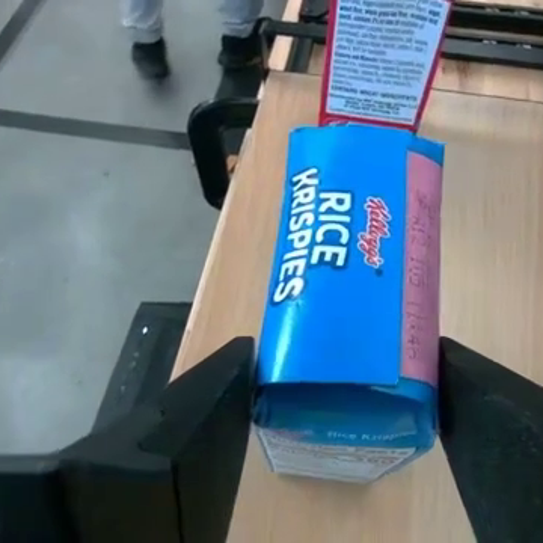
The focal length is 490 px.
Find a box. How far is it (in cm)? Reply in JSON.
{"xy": [346, 406], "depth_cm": 9.2}
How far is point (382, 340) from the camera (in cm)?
9.0
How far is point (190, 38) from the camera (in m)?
1.849
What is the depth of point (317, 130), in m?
0.116
